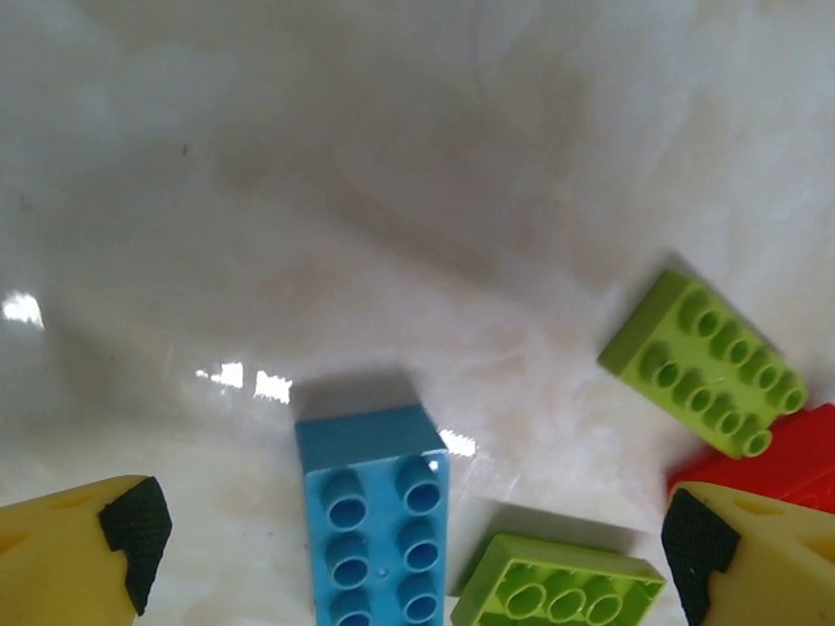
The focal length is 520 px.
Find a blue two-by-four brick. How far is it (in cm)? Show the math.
Position in the image: (376, 523)
Edge pixels: (310, 528), (446, 513)
Apparent size = sqrt((446 - 310)^2 + (528 - 513)^2) = 137 px
Physical size ≈ 3.1 cm
Depth = focal length * physical size / apparent size = 520 * 3.1 / 137 = 11.8 cm
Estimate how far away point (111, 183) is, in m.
0.091
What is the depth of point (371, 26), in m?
0.095
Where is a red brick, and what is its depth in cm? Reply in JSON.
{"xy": [783, 457], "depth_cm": 15.6}
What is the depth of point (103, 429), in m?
0.106
